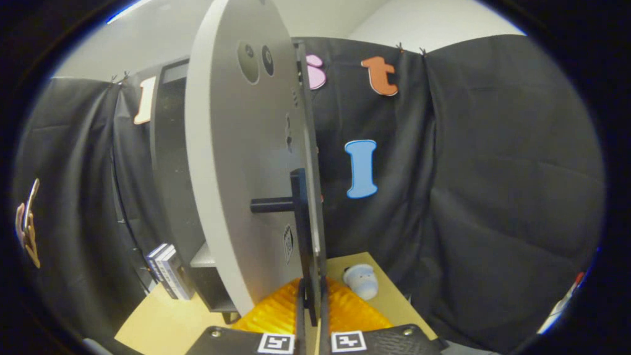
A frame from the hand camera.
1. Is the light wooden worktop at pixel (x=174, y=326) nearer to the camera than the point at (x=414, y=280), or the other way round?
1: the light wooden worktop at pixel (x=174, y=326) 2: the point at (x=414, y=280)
1
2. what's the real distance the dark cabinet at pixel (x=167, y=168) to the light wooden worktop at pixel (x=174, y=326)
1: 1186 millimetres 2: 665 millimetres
2
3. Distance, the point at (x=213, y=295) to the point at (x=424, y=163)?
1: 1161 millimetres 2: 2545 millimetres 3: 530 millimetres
1
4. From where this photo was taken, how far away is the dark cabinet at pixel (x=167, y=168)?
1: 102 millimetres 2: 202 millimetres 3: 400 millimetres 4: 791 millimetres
3
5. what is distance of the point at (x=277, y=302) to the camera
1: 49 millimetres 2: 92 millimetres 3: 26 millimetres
2
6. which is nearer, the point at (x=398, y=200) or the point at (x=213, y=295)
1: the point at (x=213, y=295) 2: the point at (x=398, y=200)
1
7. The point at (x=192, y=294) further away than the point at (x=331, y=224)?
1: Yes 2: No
2
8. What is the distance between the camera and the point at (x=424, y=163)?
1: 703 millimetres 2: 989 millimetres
2
